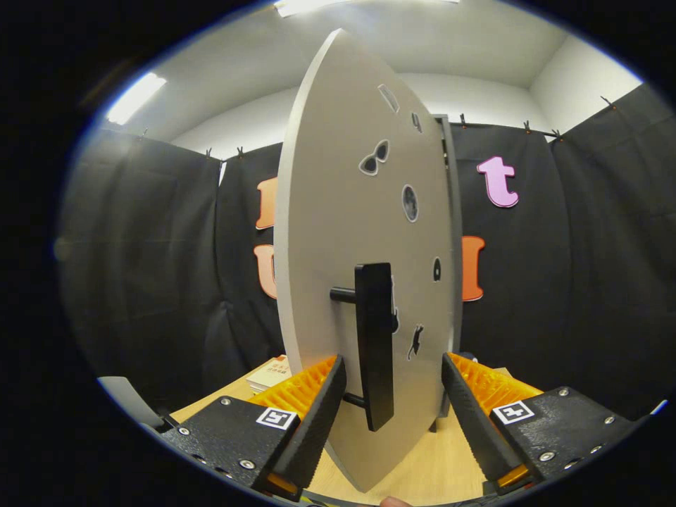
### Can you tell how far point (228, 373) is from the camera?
98 centimeters

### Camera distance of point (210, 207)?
119 centimeters

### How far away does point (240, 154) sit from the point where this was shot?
125 centimeters

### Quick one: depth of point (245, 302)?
109 centimeters

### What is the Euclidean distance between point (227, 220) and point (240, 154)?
50 centimeters

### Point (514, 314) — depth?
69 centimeters

